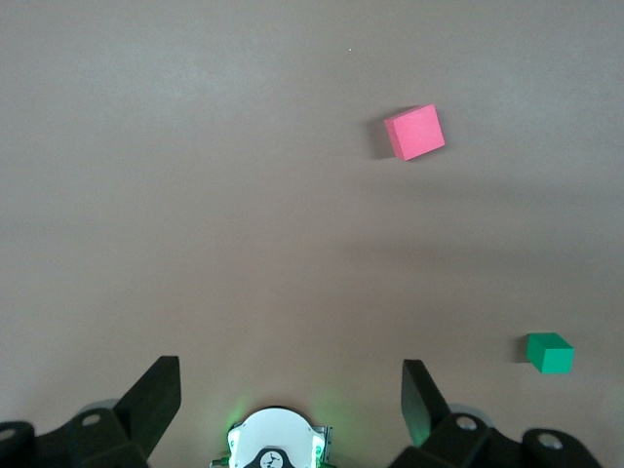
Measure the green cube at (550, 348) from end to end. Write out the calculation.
Actual span ≈ 6.9 cm
Opposite edges: (550, 332), (550, 372)
Apparent span = 372 - 332 = 40 px
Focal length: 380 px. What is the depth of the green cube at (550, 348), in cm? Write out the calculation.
Distance from the camera = focal length * actual span / apparent span = 380 * 6.9 / 40 = 65.5 cm
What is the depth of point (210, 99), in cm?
56.0
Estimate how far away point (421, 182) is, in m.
0.60
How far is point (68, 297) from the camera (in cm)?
65.3
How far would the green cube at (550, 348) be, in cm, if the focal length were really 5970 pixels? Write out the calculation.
Distance from the camera = focal length * actual span / apparent span = 5970 * 6.9 / 40 = 1029.8 cm
